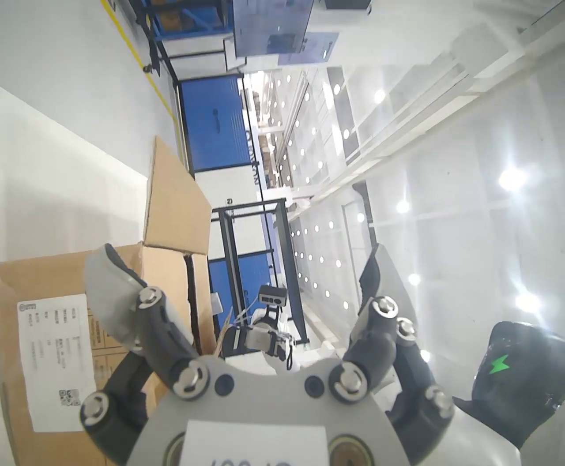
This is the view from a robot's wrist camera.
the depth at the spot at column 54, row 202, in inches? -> 10.8 in
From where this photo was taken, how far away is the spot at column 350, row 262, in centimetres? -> 565.1 cm
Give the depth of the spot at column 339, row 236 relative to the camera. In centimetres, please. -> 587.7 cm
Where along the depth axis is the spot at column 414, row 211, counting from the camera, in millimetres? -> 4509 mm
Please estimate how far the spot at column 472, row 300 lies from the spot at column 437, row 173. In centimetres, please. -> 255.8 cm
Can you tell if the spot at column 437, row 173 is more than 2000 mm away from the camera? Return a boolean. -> true
